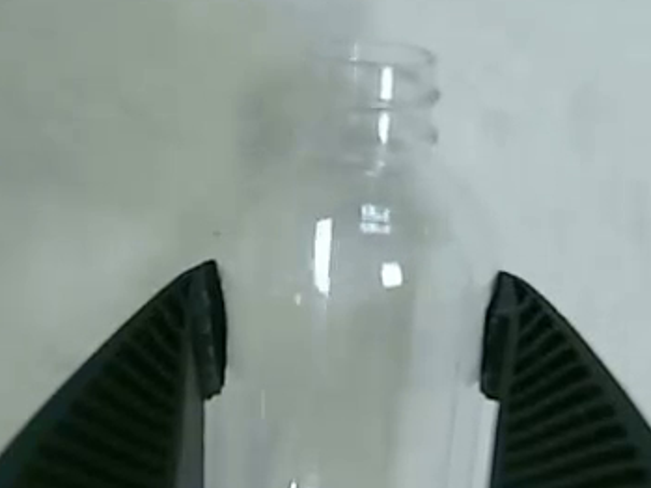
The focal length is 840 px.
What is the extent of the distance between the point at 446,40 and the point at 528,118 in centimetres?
1.9

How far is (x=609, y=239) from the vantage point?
0.146 m

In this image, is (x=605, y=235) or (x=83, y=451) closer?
(x=83, y=451)

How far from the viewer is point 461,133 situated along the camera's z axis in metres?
0.140

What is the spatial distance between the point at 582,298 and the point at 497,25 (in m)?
0.052

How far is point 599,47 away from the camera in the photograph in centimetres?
13.4

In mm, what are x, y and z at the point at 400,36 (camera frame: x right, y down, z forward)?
(12, -33, 133)

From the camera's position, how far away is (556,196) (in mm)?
144

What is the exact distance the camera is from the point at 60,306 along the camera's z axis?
0.151 meters

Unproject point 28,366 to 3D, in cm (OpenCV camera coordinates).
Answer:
(-5.3, 2.2, 15.6)

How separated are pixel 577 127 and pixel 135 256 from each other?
7.9 centimetres

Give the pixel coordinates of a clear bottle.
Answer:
(360, 213)

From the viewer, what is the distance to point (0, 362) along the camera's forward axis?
0.156 metres

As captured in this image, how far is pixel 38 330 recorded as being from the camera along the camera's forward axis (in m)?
0.153

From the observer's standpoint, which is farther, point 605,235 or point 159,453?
point 605,235

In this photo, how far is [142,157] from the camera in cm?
14.1
